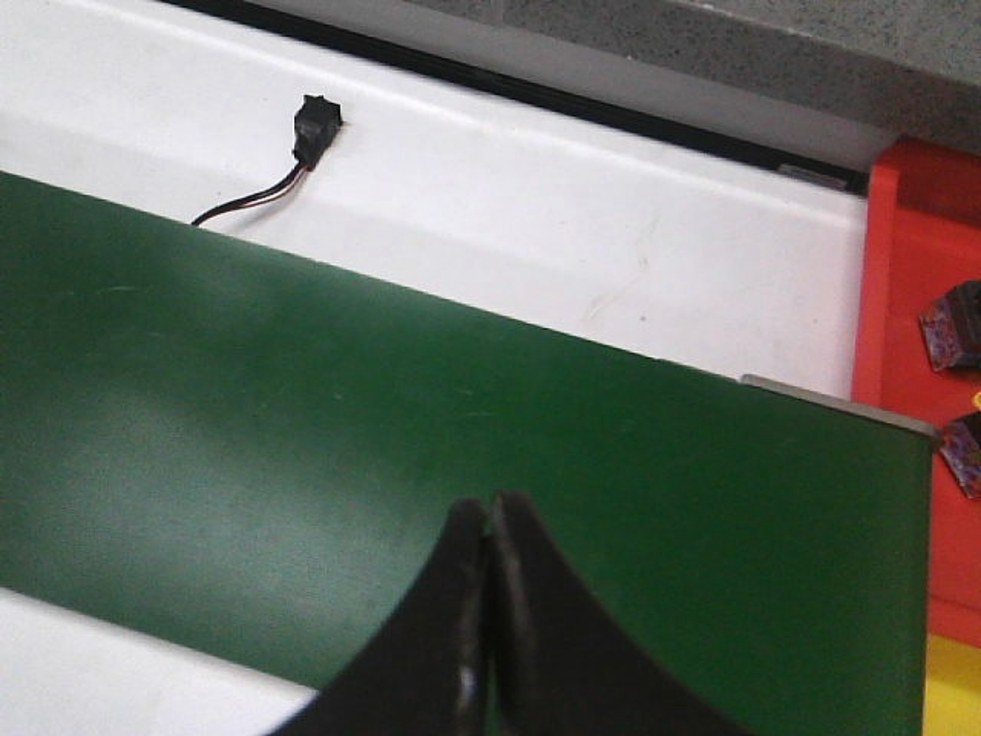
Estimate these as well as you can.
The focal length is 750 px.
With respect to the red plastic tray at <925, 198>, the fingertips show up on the left side of the frame.
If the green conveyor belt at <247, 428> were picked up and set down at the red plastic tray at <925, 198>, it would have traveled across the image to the right.
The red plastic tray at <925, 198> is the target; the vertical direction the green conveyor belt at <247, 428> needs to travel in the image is up.
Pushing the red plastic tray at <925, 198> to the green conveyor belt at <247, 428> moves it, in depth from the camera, closer
